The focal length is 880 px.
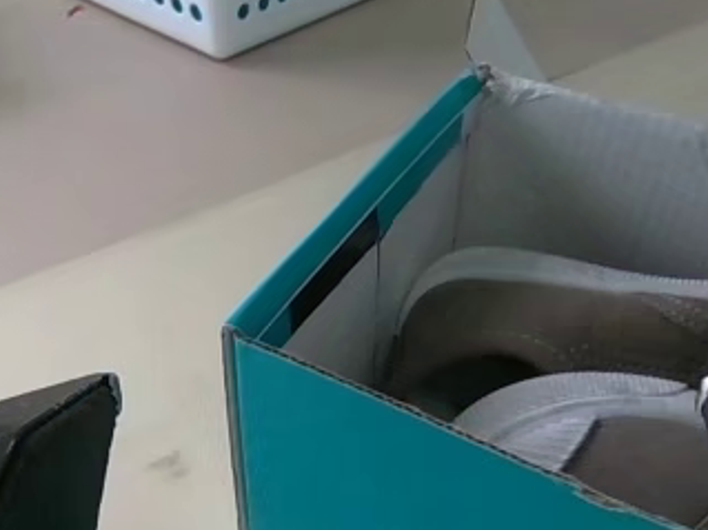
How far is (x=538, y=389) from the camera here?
0.177m

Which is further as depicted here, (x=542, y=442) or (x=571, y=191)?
(x=571, y=191)

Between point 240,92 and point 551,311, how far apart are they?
20.0 centimetres

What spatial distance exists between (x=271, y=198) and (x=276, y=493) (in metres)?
0.160

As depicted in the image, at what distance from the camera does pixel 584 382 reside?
6.79 inches

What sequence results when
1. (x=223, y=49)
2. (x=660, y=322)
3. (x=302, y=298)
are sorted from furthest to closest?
(x=223, y=49), (x=660, y=322), (x=302, y=298)

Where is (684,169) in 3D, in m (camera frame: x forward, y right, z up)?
(0.224, 0.083, 0.024)

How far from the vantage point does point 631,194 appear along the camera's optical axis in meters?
0.232

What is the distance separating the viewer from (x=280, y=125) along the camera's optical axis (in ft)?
1.131

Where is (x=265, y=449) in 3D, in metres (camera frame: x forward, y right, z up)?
(0.152, -0.016, -0.033)

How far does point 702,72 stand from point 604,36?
4.9 cm

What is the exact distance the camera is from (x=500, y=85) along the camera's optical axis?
0.226m

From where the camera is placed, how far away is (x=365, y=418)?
0.135m

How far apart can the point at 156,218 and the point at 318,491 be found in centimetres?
16.1

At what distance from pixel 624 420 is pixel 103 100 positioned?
26.0 centimetres

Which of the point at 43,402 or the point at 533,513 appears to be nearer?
the point at 43,402

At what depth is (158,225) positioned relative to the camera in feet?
0.950

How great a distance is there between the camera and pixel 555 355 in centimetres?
20.1

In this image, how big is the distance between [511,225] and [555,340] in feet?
0.172

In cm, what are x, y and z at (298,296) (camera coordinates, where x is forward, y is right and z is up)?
(16.0, -1.0, -0.6)

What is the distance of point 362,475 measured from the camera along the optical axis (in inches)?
5.65

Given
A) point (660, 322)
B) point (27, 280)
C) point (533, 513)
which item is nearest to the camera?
point (533, 513)

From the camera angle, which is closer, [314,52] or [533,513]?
[533,513]
